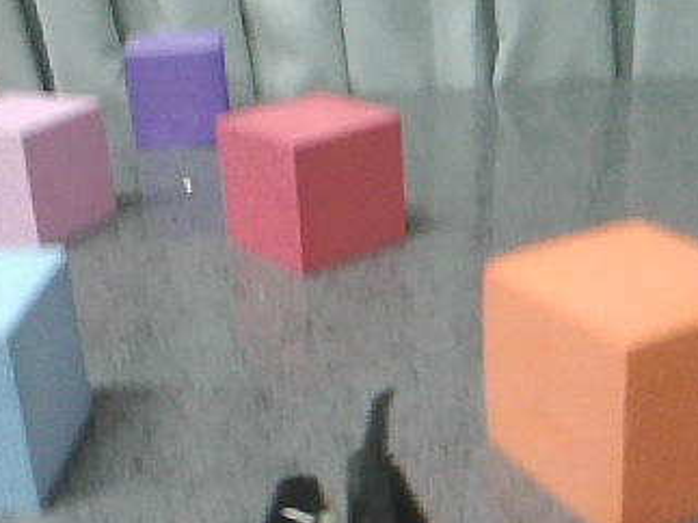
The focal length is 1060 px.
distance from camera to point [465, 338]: 404 millimeters.
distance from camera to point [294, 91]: 781 millimeters.
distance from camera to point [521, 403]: 311 millimeters.
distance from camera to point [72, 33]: 756 millimeters.
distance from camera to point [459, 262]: 471 millimeters.
